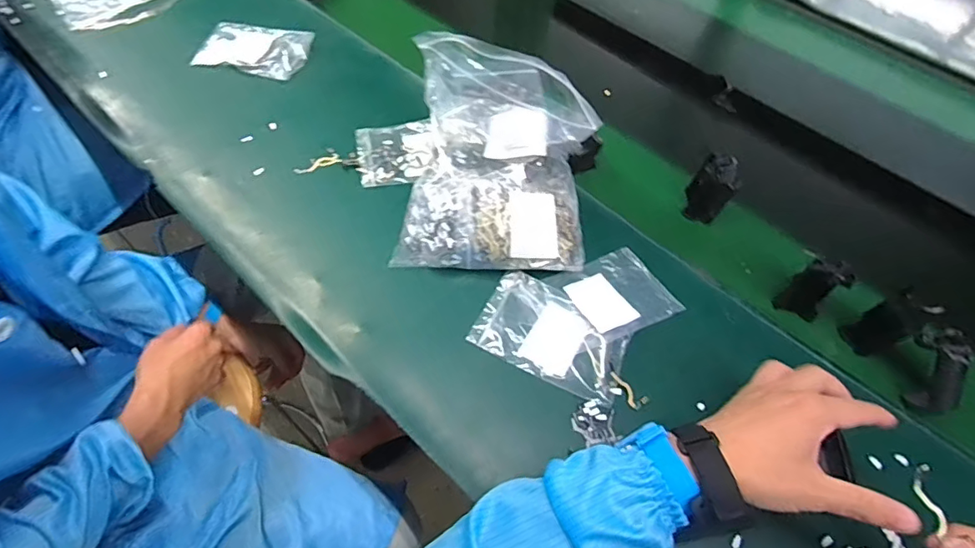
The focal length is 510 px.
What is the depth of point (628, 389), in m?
0.484
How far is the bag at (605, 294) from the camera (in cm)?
53.8
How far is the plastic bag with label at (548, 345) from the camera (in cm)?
51.6
